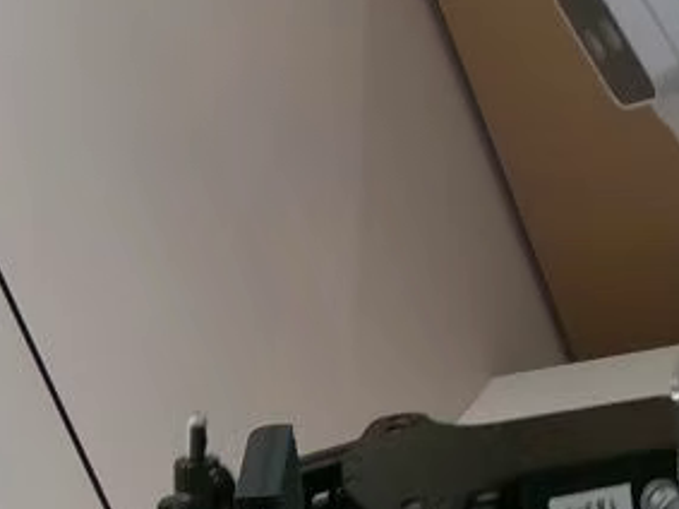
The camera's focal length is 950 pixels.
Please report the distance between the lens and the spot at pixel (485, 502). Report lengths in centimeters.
Roughly 23.2 centimeters from the viewpoint.
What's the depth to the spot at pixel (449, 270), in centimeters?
About 89.6 centimeters.
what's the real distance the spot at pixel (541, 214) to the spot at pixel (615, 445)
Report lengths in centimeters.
Around 75.3 centimeters, point to point.
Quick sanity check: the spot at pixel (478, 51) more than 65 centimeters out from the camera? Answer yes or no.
yes
